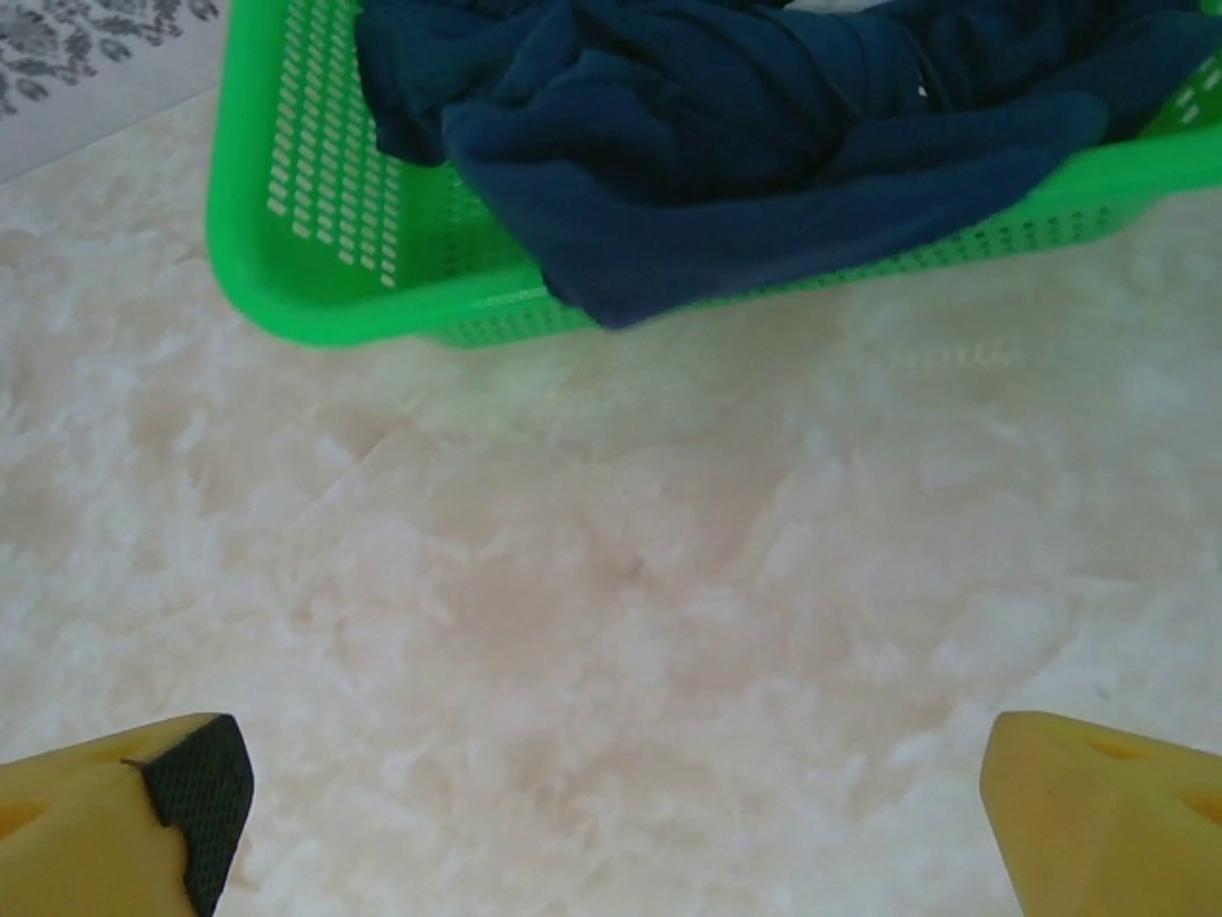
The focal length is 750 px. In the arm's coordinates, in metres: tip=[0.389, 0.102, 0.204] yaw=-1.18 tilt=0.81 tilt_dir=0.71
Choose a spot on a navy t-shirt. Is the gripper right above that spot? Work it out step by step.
Navy t-shirt: at (764, 134)
Spot straight below the gripper: (782, 717)
Offset right in the picture ≈ 0.016 m (as if seen from straight overhead; perspective puts the point's pixel left of the landing spot)
Offset up in the picture ≈ 0.185 m
Picture right, in the arm's axes = (cos(yaw), sin(yaw)) = (cos(-1.18), sin(-1.18)) = (0.381, -0.925)
Picture up, in the arm's axes = (-sin(yaw), cos(yaw)) = (0.925, 0.381)
Move = offset right × picture right + offset up × picture up = 0.016 × (0.381, -0.925) + 0.185 × (0.925, 0.381) = (0.177, 0.056) m
Target = tip + move = (0.389, 0.102) + (0.177, 0.056) = (0.566, 0.158) m
Distance to move = √(0.177² + 0.056²) = 0.186 m
Lined up (within 0.02 m)? 0.186 ≥ 0.02, so no
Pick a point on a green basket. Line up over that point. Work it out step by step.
Green basket: at (306, 191)
Spot straight below the gripper: (782, 717)
Offset right in the picture ≈ -0.167 m
Offset up in the picture ≈ 0.205 m
Picture right, in the arm's axes = (cos(yaw), sin(yaw)) = (cos(-1.18), sin(-1.18)) = (0.381, -0.925)
Picture up, in the arm's axes = (-sin(yaw), cos(yaw)) = (0.925, 0.381)
Move = offset right × picture right + offset up × picture up = -0.167 × (0.381, -0.925) + 0.205 × (0.925, 0.381) = (0.126, 0.233) m
Target = tip + move = (0.389, 0.102) + (0.126, 0.233) = (0.515, 0.335) m
Distance to move = √(0.126² + 0.233²) = 0.265 m
Lined up before the move (within 0.02 m)? 0.265 ≥ 0.02, so no
